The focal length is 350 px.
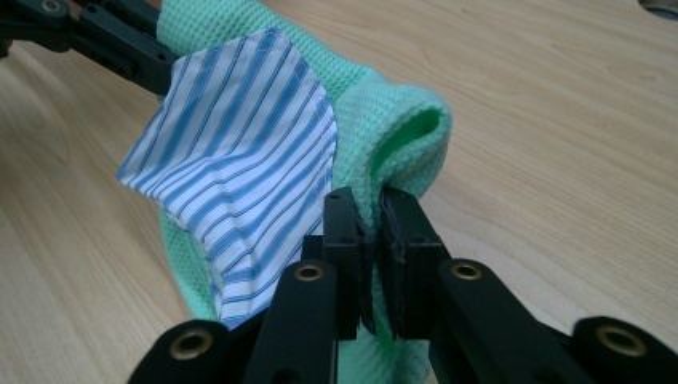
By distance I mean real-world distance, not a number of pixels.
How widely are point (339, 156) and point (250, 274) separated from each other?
0.151ft

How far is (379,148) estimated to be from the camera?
9.6cm

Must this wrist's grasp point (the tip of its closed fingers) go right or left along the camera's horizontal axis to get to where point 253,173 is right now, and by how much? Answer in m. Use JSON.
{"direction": "left", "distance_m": 0.042}

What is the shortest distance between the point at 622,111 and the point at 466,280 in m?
0.222

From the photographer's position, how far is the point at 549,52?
9.78 inches

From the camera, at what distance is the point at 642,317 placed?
5.87 inches

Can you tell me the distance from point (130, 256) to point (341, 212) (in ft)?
0.492

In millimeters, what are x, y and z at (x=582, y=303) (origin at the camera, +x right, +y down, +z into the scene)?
(109, 50, 154)

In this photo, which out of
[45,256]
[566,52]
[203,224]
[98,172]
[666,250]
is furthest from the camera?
[566,52]

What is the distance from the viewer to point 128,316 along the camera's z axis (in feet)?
0.546

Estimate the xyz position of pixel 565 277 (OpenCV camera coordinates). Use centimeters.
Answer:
(10.6, 4.0, 16.1)

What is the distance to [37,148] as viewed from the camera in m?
0.235

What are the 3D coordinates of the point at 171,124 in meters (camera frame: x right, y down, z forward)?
(-0.064, -0.026, 0.133)

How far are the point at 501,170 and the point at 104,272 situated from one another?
22.1cm

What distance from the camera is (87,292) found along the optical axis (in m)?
0.175

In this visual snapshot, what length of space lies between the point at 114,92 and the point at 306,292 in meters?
0.272

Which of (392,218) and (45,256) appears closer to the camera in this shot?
(392,218)

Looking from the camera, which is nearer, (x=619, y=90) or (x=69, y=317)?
(x=69, y=317)

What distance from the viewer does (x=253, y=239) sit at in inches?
4.52

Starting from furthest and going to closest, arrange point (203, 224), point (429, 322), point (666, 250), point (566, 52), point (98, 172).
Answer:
1. point (566, 52)
2. point (98, 172)
3. point (666, 250)
4. point (203, 224)
5. point (429, 322)

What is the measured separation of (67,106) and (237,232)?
231 mm

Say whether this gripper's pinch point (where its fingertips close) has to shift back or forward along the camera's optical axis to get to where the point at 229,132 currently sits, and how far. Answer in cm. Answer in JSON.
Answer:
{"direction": "forward", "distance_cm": 2.8}

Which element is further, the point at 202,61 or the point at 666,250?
the point at 666,250

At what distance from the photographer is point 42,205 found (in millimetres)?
207

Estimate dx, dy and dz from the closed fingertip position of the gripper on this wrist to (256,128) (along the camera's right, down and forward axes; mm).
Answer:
(-41, -32, 26)

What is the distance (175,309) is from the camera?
6.55 inches

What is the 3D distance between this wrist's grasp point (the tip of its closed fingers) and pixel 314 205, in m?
0.017
